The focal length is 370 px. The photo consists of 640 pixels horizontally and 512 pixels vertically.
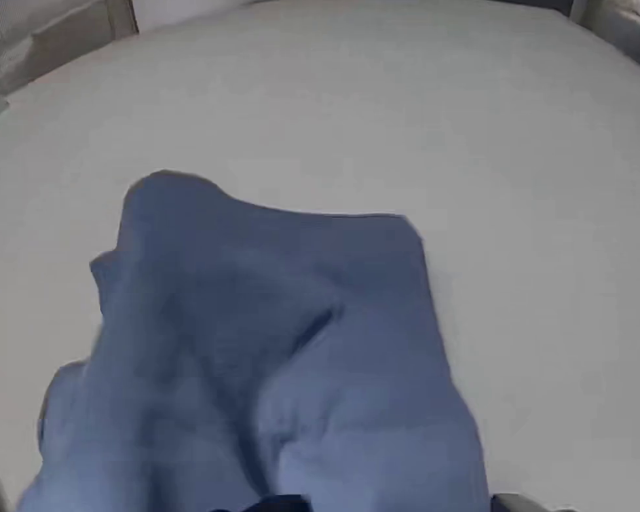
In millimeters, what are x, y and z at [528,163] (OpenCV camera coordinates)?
(127, -65, 209)

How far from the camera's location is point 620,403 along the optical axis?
0.100 m

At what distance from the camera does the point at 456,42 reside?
0.412 meters

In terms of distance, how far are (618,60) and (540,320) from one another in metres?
0.613

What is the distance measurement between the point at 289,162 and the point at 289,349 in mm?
137

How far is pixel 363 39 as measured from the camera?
16.86 inches

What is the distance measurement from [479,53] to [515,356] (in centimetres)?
39.6

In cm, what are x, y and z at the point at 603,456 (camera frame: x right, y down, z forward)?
(9.7, 6.6, 8.8)

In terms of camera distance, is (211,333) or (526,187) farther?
(526,187)

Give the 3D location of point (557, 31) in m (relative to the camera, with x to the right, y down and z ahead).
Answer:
(0.397, -0.448, 0.527)

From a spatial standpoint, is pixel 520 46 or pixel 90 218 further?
pixel 520 46

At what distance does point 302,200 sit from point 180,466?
0.140 metres

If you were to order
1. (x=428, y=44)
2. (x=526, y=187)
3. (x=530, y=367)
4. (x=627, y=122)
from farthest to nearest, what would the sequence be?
(x=428, y=44) → (x=627, y=122) → (x=526, y=187) → (x=530, y=367)

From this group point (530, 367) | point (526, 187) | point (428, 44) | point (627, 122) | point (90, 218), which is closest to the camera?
point (530, 367)

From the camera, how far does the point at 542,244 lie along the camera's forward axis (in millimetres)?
159

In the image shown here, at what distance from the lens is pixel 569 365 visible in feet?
0.377

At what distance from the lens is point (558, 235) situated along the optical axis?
16.3cm

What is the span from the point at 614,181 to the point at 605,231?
6.3 cm

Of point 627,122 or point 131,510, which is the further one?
point 627,122

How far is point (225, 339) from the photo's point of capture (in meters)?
0.131

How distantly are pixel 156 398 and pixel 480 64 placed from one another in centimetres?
40.8

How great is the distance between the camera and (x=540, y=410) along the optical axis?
0.106 m

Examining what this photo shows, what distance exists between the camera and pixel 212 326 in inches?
5.33
